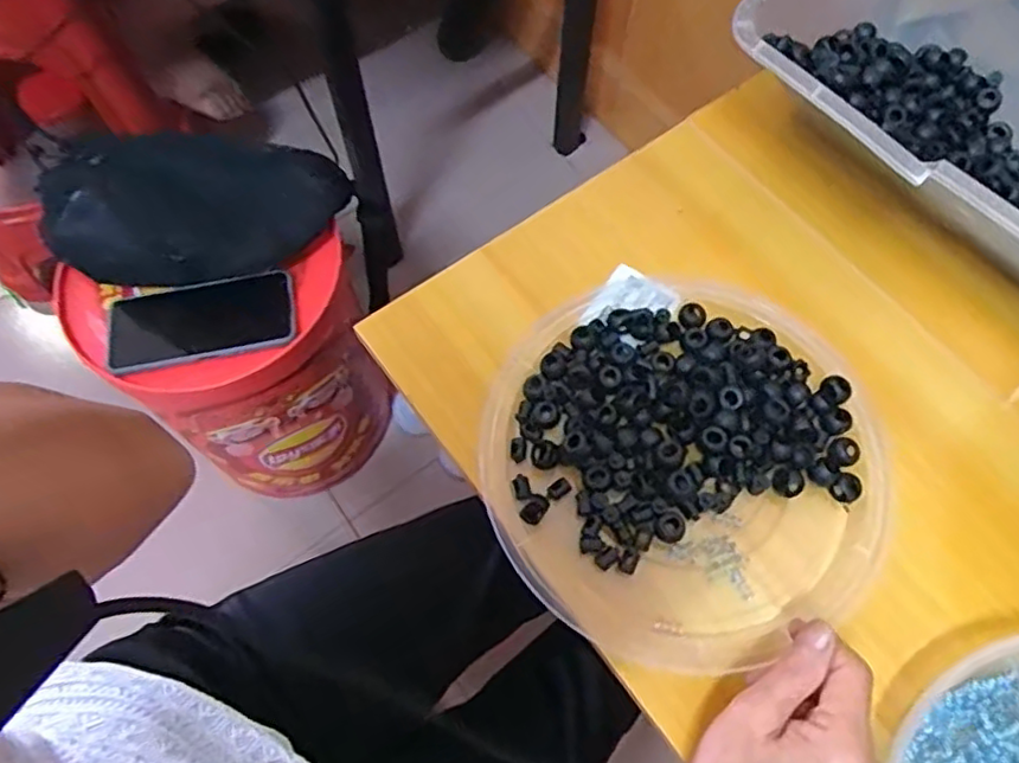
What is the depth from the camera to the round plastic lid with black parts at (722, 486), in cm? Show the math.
Opposite edges: (477, 465), (889, 465)
True size across the line of sight: about 24.7 cm
Size in pixels = 889 - 477 = 412 px
Focal length: about 730 px
Distance from the camera = focal length * true size / size in pixels = 730 * 24.7 / 412 = 43.8 cm
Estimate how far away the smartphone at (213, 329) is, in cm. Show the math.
Opposite edges: (107, 339), (293, 304)
True size across the line of sight: about 17.3 cm
Size in pixels = sqrt((293 - 107)^2 + (339 - 304)^2) = 189 px
Distance from the camera = focal length * true size / size in pixels = 730 * 17.3 / 189 = 66.8 cm
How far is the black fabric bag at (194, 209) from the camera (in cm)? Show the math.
Opposite edges: (39, 201), (351, 201)
True size across the line of sight: about 29.0 cm
Size in pixels = 351 - 39 = 312 px
Distance from the camera = focal length * true size / size in pixels = 730 * 29.0 / 312 = 67.9 cm
